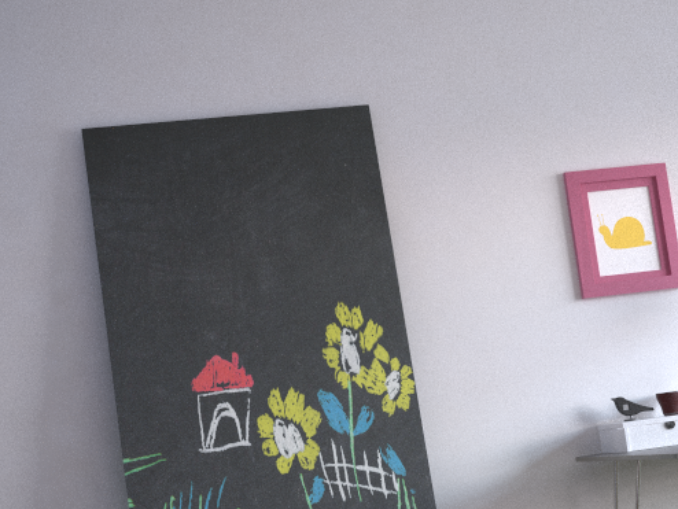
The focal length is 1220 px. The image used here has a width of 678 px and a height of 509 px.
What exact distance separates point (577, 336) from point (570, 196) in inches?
18.9

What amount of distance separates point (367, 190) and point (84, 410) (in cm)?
117

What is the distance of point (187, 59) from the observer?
4.07 meters

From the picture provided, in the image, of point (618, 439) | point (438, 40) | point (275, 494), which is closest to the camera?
point (275, 494)

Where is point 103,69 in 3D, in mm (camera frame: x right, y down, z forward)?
(-771, -603, 4007)

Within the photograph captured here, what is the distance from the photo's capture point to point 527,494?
13.3ft

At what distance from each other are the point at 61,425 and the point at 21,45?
1239mm

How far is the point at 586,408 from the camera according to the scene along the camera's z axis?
4.14 metres

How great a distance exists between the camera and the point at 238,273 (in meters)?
3.89

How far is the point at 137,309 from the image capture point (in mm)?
3796

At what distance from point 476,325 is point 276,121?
3.14ft

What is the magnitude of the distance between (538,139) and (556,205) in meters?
0.24

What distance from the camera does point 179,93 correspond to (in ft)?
13.3

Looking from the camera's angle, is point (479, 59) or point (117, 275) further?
point (479, 59)

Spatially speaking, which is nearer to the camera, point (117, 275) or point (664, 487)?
point (117, 275)

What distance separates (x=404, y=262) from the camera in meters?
4.10

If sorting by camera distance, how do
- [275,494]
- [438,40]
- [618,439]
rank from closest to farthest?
[275,494] < [618,439] < [438,40]

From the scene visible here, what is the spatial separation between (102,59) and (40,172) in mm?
429

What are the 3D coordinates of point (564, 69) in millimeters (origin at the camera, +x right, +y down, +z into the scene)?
(782, -639, 4349)

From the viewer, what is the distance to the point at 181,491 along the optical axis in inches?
144

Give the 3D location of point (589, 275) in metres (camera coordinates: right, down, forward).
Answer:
(0.85, 0.07, 4.21)

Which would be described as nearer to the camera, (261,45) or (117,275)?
(117,275)

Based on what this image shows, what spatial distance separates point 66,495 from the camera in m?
3.74
